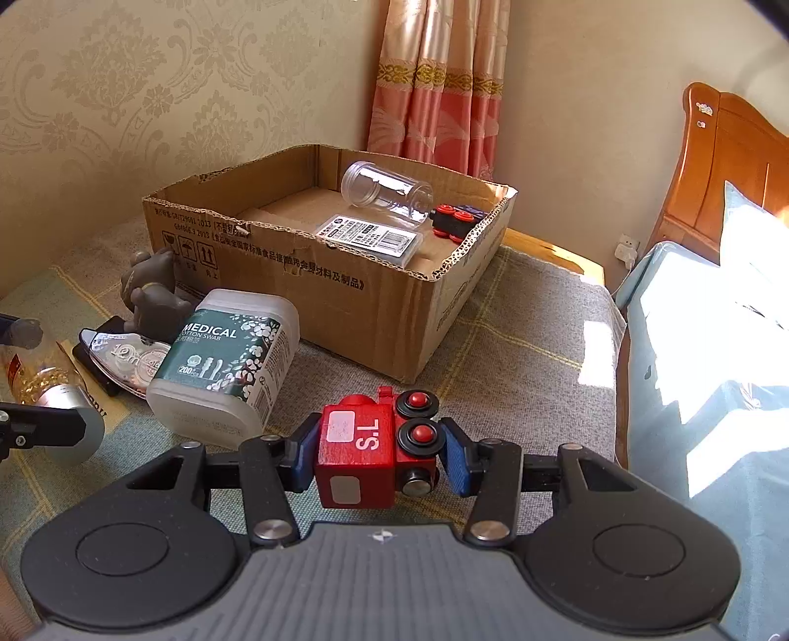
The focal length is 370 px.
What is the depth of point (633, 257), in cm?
115.2
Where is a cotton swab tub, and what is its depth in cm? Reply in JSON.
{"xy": [222, 365], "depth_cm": 16.9}
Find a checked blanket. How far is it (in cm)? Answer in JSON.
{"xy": [493, 355], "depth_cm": 25.6}
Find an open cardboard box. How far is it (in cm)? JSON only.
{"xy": [345, 291], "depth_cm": 19.8}
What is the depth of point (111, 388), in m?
0.188
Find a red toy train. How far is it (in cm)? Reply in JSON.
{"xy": [365, 454], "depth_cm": 11.6}
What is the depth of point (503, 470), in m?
0.078
